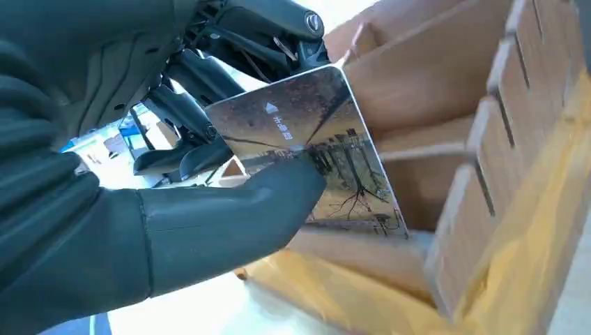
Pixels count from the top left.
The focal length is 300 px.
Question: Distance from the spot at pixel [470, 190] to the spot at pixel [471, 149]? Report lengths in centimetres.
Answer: ~1.2 cm

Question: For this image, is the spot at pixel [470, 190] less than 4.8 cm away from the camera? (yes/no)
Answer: no

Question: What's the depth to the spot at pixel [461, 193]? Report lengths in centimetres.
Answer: ~8.4 cm

